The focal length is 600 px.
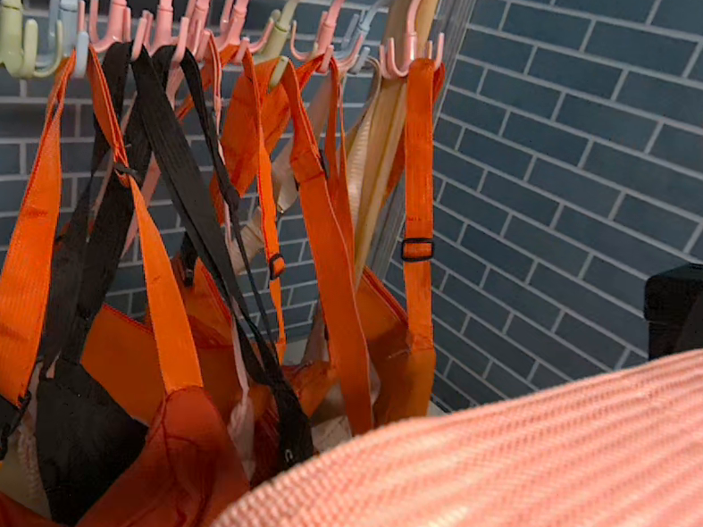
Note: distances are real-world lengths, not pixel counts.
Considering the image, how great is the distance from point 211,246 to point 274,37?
0.200m

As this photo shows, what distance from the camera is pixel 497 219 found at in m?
0.999

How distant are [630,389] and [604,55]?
820mm

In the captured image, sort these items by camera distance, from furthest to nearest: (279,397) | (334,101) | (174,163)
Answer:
(334,101), (279,397), (174,163)

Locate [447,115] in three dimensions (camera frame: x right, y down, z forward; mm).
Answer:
(139, -216, 1041)

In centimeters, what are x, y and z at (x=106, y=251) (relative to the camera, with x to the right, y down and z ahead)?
(-20.5, -0.9, 47.3)

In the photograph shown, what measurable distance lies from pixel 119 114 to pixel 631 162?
26.23 inches

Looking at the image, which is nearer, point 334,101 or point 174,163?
point 174,163

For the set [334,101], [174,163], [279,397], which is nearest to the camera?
[174,163]

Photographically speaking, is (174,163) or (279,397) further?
(279,397)

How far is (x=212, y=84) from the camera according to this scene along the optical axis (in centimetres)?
51.5

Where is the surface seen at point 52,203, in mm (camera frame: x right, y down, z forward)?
(-220, -42, 408)

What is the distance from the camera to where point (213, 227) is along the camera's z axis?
48.1cm

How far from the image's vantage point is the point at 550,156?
934 millimetres

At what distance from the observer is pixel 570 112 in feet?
2.992

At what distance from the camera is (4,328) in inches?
16.12

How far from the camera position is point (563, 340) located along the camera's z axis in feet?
3.109

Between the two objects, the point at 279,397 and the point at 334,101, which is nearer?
the point at 279,397

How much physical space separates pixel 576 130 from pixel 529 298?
0.229m

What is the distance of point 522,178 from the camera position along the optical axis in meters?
0.969

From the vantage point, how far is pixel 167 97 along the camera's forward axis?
0.447 metres

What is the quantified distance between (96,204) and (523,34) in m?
0.678

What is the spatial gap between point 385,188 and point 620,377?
0.559 metres
